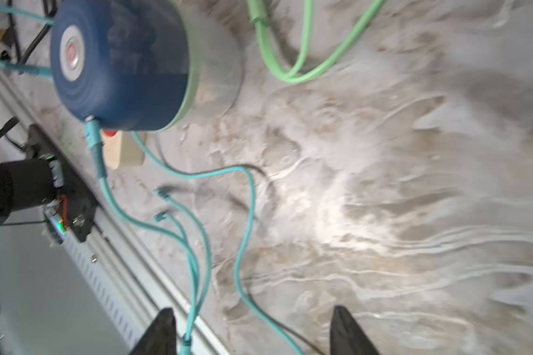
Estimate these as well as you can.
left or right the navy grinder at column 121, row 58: left
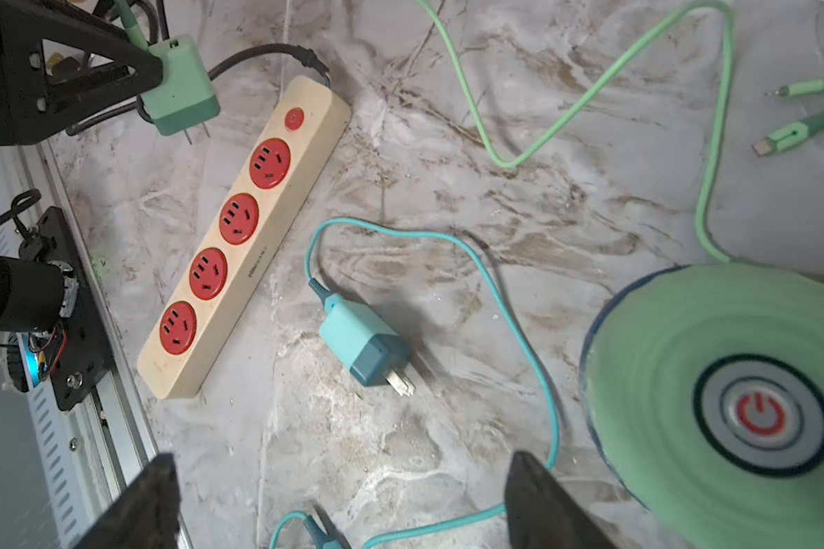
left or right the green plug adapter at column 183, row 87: left
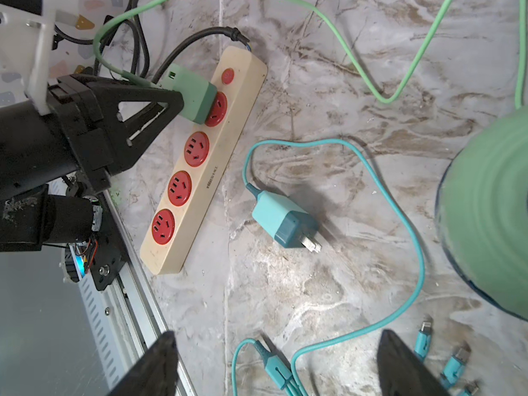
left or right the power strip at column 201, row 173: left
